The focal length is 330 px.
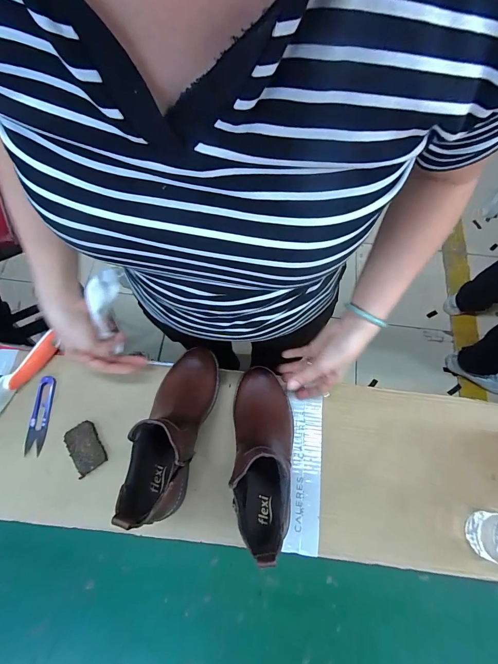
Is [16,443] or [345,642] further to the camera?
[16,443]

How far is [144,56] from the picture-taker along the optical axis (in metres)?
0.156

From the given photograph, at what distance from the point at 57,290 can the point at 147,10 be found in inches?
14.21

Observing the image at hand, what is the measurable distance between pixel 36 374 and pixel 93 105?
19.11 inches

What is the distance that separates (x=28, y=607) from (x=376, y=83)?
69.0cm

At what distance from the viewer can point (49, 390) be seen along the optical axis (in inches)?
20.71

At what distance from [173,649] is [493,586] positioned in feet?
1.494

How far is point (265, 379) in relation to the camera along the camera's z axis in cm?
50.6

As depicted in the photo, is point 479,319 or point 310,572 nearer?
point 310,572

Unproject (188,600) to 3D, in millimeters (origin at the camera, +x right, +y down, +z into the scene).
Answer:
(-83, 371, 449)

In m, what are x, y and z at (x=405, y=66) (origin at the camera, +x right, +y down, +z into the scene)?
(0.071, -0.121, 0.149)

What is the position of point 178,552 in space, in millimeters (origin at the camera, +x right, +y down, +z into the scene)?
(-101, 316, 466)

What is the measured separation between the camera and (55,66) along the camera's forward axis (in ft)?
0.537

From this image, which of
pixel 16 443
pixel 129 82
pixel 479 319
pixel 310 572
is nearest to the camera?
pixel 129 82

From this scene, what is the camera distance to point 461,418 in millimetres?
525

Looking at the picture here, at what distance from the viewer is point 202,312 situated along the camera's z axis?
350mm

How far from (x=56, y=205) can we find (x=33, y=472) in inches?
18.42

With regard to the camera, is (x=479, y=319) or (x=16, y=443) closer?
(x=16, y=443)

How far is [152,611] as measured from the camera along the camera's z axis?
44.6 centimetres

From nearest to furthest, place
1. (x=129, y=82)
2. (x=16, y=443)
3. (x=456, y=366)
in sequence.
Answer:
(x=129, y=82) < (x=16, y=443) < (x=456, y=366)

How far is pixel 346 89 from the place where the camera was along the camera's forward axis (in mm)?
155

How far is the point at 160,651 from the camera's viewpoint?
0.428 metres

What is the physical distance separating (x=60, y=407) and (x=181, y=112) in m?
0.502
